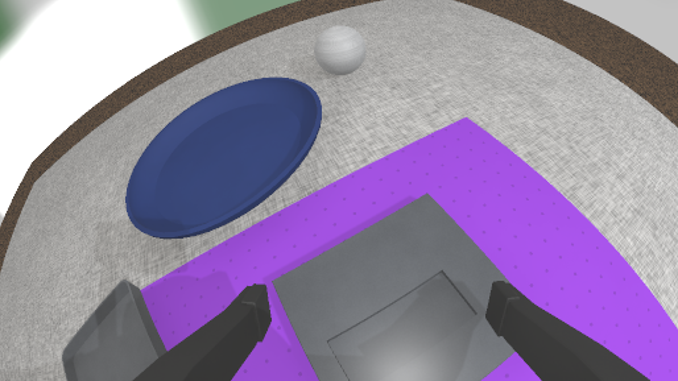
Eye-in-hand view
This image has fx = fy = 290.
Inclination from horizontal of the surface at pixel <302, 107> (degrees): 37
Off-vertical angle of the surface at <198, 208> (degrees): 90
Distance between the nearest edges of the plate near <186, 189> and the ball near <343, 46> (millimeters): 37
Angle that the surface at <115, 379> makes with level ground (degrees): 0
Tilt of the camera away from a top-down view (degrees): 42
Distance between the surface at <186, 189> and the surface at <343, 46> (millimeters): 200
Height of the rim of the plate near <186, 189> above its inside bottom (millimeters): 19
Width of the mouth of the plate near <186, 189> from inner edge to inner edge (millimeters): 191
